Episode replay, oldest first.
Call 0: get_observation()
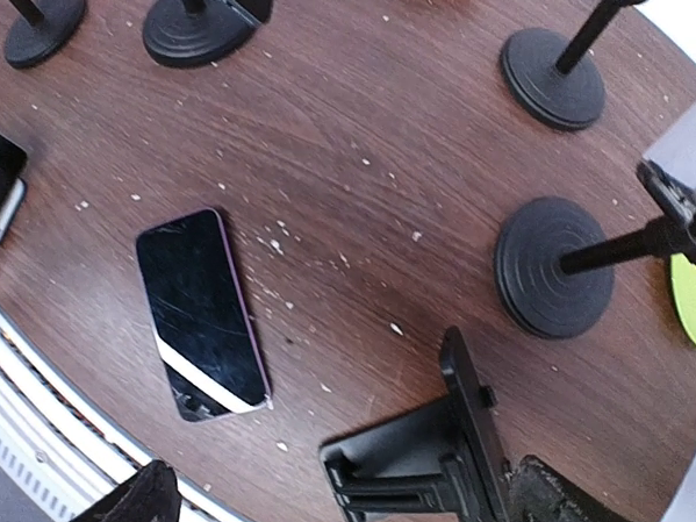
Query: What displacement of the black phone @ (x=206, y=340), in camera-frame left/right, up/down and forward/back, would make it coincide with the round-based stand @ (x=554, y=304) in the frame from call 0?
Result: right 25.1 centimetres, up 2.3 centimetres, back 0.1 centimetres
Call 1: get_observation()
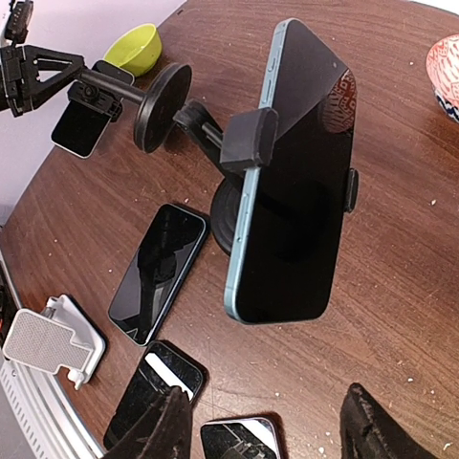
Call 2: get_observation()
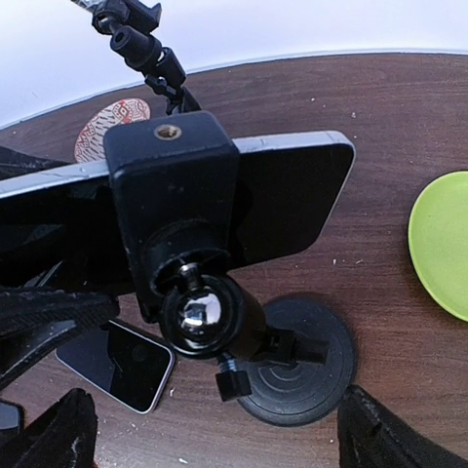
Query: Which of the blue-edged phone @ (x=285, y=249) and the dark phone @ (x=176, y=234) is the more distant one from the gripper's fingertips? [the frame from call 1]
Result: the dark phone
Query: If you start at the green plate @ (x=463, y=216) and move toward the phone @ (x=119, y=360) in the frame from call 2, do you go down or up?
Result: down
